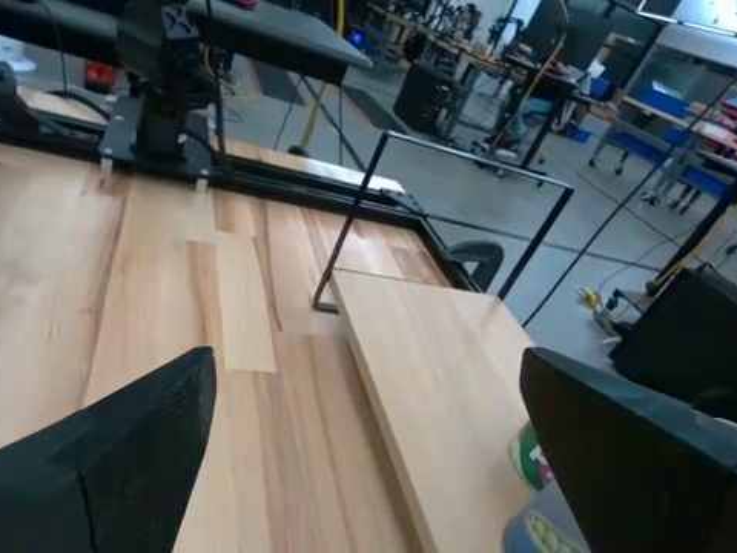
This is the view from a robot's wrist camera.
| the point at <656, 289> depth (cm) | 271 |
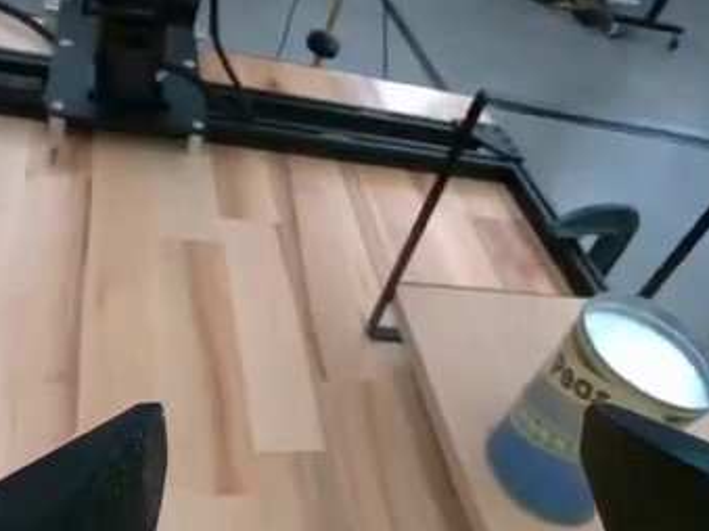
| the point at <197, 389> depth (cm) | 38 |
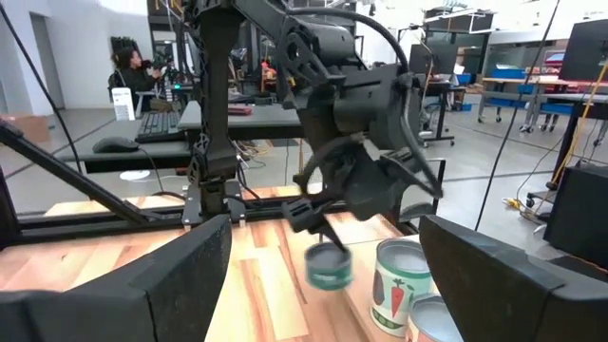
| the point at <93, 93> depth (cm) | 525 |
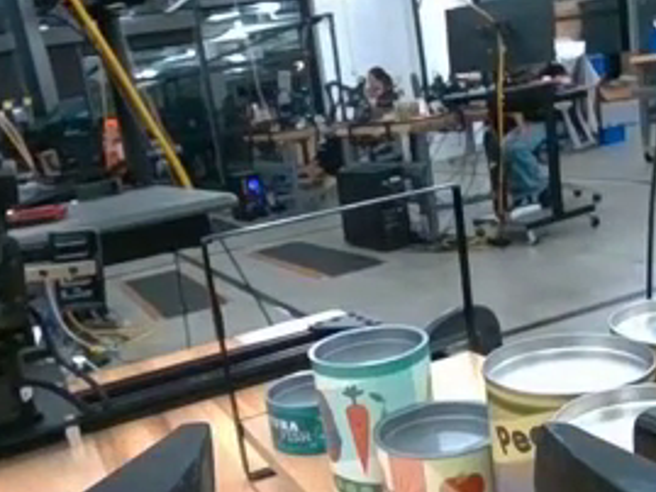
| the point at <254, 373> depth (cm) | 77 |
